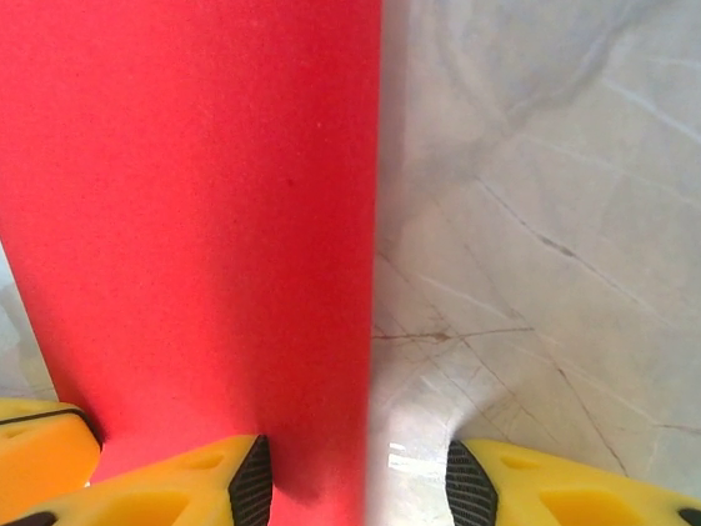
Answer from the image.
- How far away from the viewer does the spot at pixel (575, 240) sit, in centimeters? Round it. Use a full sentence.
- From the lens, the spot at pixel (575, 240) is about 7cm away.
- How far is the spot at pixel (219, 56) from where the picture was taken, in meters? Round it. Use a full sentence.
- The spot at pixel (219, 56) is at a depth of 0.07m.
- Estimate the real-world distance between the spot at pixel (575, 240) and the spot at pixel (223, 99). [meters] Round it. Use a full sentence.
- A string stretched from the spot at pixel (575, 240) to the spot at pixel (223, 99) would measure 0.05m.
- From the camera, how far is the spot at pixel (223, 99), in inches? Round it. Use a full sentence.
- The spot at pixel (223, 99) appears at a camera distance of 3in.
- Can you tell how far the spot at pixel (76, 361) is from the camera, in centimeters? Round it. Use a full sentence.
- The distance from the camera to the spot at pixel (76, 361) is 12cm.
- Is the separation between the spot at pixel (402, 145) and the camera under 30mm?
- No
